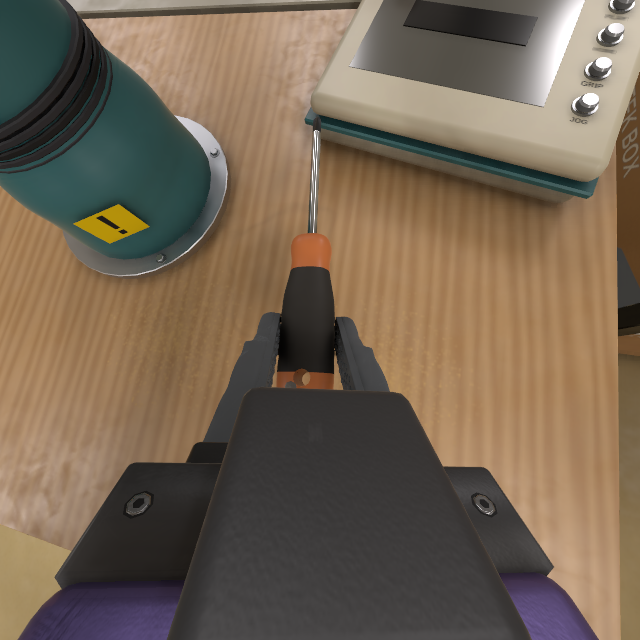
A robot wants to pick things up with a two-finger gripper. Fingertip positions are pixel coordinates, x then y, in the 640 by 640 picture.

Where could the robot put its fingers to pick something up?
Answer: [[589, 29], [630, 43]]

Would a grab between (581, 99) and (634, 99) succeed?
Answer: No

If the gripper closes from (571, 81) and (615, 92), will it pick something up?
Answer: No

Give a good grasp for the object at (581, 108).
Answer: [[563, 96], [605, 115]]

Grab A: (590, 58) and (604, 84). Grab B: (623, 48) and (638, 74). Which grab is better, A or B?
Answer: A

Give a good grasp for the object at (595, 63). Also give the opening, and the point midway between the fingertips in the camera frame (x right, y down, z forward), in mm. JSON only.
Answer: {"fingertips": [[566, 80], [628, 61]], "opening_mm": 55, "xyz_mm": [260, -234, 250]}

